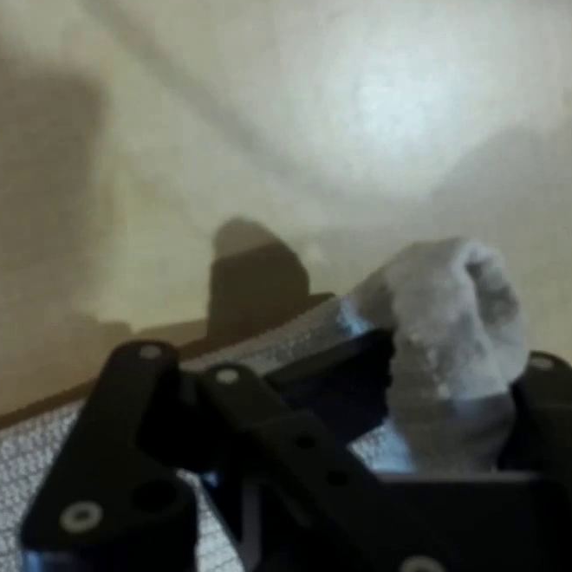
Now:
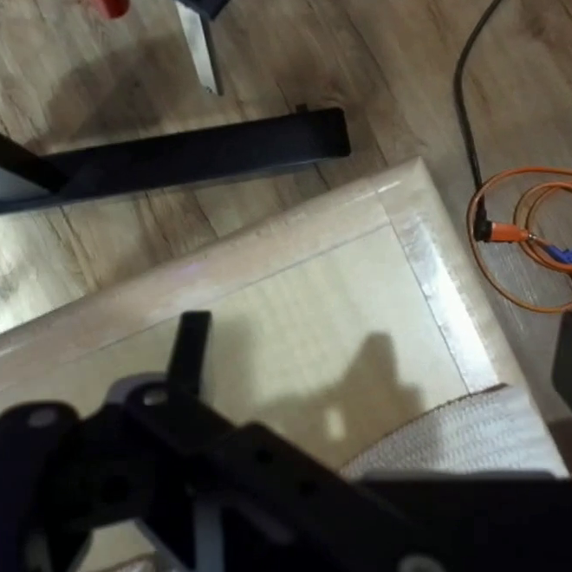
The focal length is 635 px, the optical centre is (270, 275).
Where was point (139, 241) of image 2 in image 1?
out of view
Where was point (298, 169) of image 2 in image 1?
out of view
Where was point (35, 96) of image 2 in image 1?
out of view
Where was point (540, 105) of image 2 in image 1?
out of view
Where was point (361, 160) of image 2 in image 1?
out of view
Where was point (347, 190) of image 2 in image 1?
out of view
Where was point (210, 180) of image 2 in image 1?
out of view
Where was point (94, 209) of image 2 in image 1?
out of view
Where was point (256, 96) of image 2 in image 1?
out of view
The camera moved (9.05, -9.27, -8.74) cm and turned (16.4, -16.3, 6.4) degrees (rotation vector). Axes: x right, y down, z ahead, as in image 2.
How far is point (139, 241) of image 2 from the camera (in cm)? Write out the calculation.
In image 1: out of view, so can't triangulate
Depth ~ 105.4 cm
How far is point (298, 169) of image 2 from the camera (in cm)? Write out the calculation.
In image 1: out of view, so can't triangulate
Depth ~ 104.3 cm
